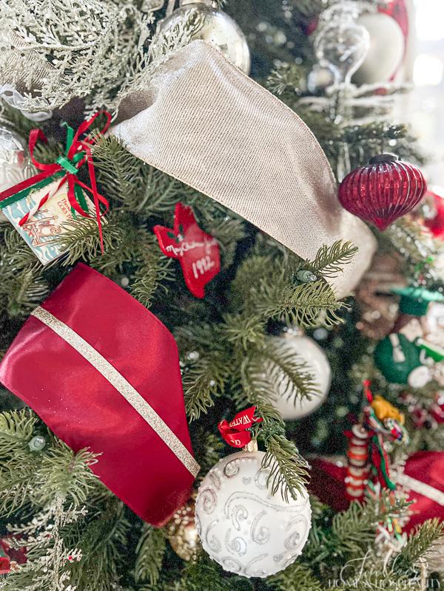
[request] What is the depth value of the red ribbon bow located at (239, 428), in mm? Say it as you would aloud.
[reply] four hundred fifty-nine millimetres
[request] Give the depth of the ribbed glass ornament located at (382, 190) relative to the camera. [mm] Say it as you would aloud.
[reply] five hundred three millimetres
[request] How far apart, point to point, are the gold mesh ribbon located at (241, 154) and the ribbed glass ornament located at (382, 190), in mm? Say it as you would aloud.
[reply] one hundred eighteen millimetres
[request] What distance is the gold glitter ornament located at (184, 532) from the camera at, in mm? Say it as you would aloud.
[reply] four hundred ninety-nine millimetres
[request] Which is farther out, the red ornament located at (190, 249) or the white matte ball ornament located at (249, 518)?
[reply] the red ornament
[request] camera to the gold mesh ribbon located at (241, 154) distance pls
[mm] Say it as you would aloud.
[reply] four hundred sixty millimetres
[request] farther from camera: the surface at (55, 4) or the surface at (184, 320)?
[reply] the surface at (184, 320)
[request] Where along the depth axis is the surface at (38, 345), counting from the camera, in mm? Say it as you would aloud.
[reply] four hundred fifty-three millimetres
